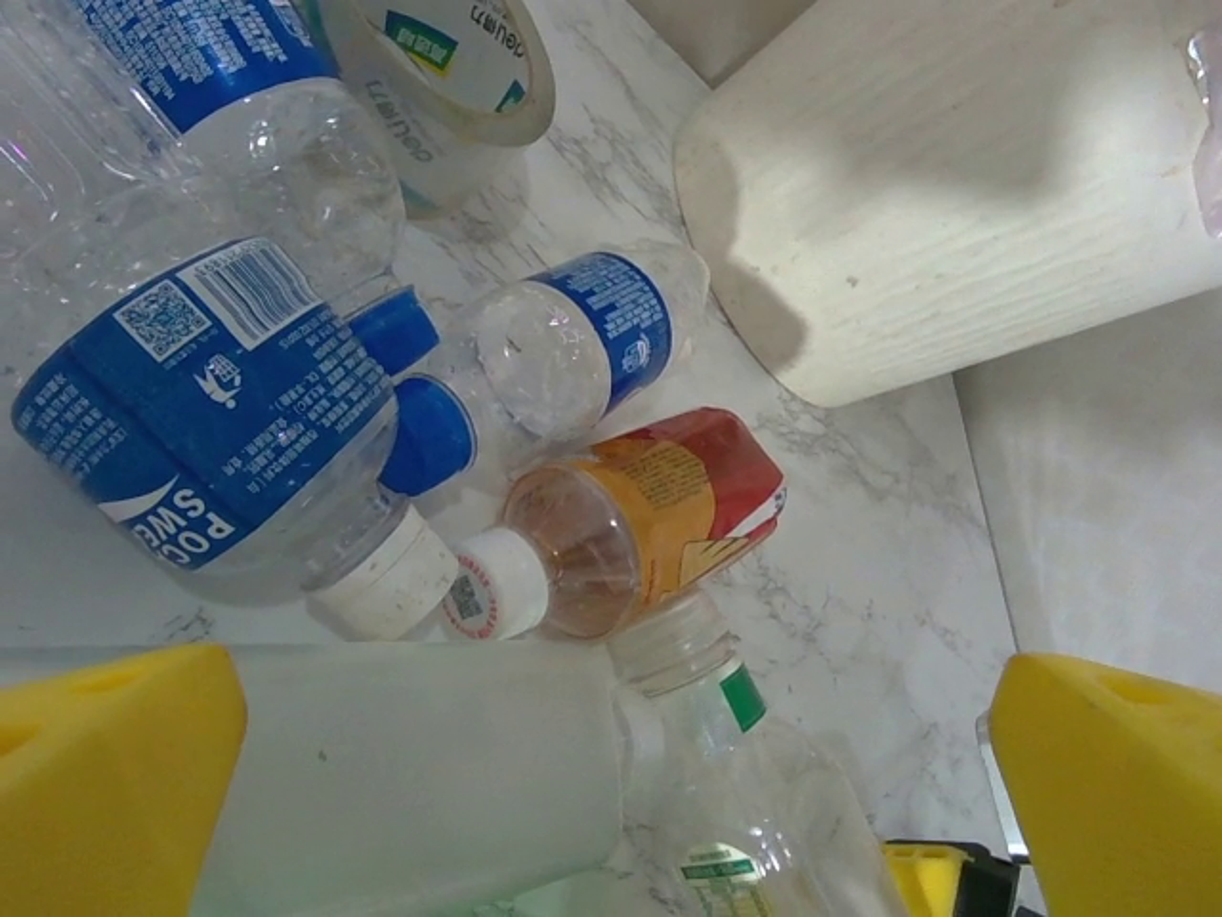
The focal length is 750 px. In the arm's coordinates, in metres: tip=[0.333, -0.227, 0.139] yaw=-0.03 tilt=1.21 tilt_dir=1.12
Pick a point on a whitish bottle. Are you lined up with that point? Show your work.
Whitish bottle: pixel (382, 784)
Where the gripper would land, going straight down: (338, 739)
Error right in the image ≈ 0.010 m
Error up in the image ≈ -0.007 m
Image right, in the arm's axes = (cos(yaw), sin(yaw)) = (cos(-0.03), sin(-0.03)) = (1.000, -0.030)
Image up, in the arm's axes = (-sin(yaw), cos(yaw)) = (0.030, 1.000)
Move = error right · image right + error up · image up = 0.010 · (1.000, -0.030) + (-0.007) · (0.030, 1.000) = (0.010, -0.007) m
Goal = tip + move = (0.333, -0.227) + (0.010, -0.007) = (0.343, -0.234) m
Length of the move = √(0.010² + (-0.007)²) = 0.012 m
Lined up (within 0.02 m)? 0.012 < 0.02, so yes
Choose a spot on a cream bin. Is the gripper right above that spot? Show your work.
Cream bin: pixel (955, 191)
Where the gripper would land, going straight down: (338, 739)
Error right in the image ≈ 0.205 m
Error up in the image ≈ 0.252 m
Image right, in the arm's axes = (cos(yaw), sin(yaw)) = (cos(-0.03), sin(-0.03)) = (1.000, -0.030)
Image up, in the arm's axes = (-sin(yaw), cos(yaw)) = (0.030, 1.000)
Move = error right · image right + error up · image up = 0.205 · (1.000, -0.030) + 0.252 · (0.030, 1.000) = (0.213, 0.246) m
Goal = tip + move = (0.333, -0.227) + (0.213, 0.246) = (0.546, 0.019) m
Length of the move = √(0.213² + 0.246²) = 0.325 m
Lined up (within 0.02 m)? 0.325 ≥ 0.02, so no
